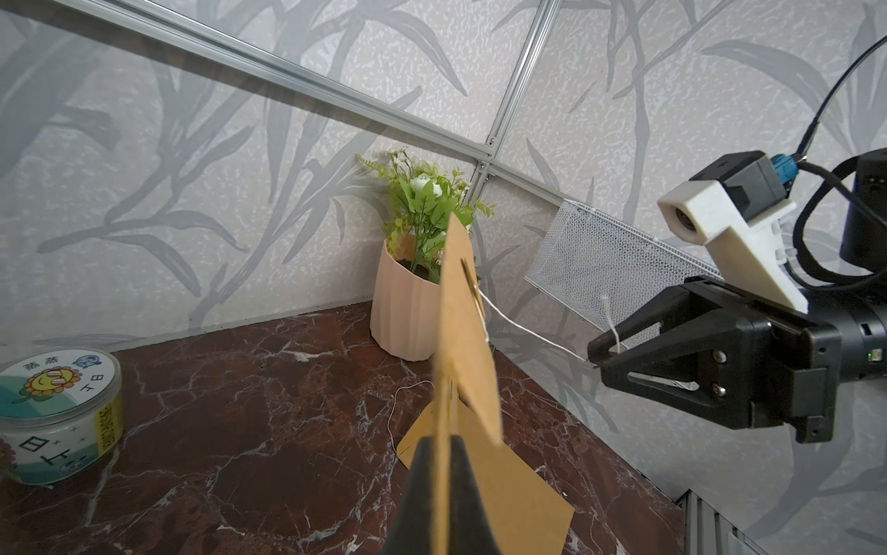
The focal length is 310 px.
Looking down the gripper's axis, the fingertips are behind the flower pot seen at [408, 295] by 0.406m.
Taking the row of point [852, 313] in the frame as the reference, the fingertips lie below it.
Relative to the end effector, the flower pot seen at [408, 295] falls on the left.
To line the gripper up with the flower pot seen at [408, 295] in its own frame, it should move 0.058m to the left and 0.185m down.
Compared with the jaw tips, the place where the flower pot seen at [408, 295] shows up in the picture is higher.
